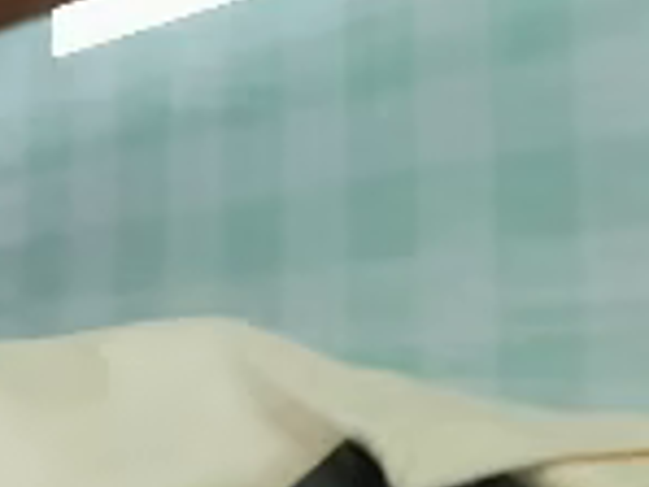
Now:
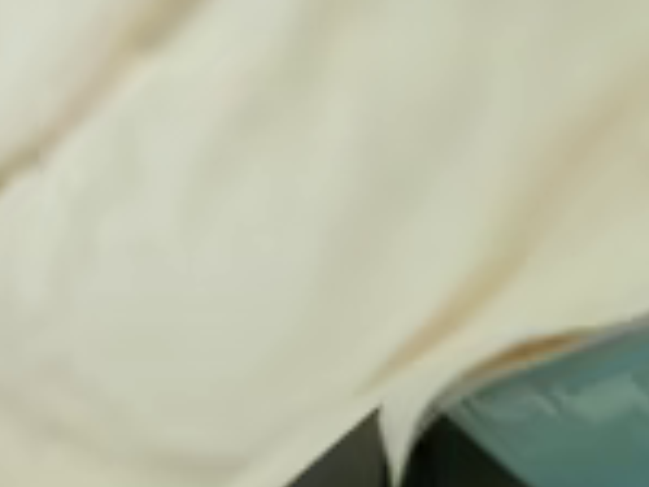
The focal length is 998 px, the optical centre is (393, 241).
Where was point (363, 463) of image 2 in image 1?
on the gripper
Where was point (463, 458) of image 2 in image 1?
on the gripper
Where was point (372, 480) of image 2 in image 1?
on the gripper
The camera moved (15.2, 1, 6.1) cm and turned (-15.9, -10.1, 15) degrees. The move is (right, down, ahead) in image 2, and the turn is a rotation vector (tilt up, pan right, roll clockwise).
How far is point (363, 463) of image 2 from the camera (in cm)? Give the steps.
Match in image 1: it moves with the camera, so can't triangulate
Depth ~ 16.4 cm
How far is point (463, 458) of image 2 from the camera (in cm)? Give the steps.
Match in image 1: it moves with the camera, so can't triangulate
Depth ~ 16.6 cm
